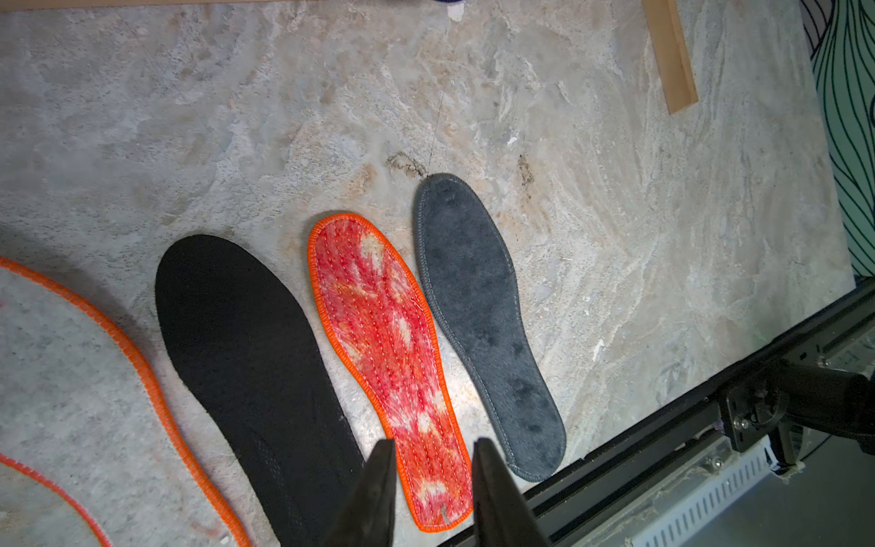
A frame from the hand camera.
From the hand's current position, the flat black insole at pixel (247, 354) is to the left.
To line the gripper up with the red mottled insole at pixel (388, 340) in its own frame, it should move 0.033 m left and 0.056 m down.
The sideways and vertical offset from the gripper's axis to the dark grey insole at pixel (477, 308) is 0.038 m right and 0.048 m down.
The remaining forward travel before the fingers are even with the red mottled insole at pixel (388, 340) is 0.125 m.
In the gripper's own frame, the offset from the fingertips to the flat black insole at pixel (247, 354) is 0.122 m left, 0.045 m down and 0.097 m forward.
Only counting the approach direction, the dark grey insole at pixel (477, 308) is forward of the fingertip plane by 0.154 m.
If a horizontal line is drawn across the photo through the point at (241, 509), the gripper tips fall above it.
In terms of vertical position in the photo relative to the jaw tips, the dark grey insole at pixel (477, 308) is further up.
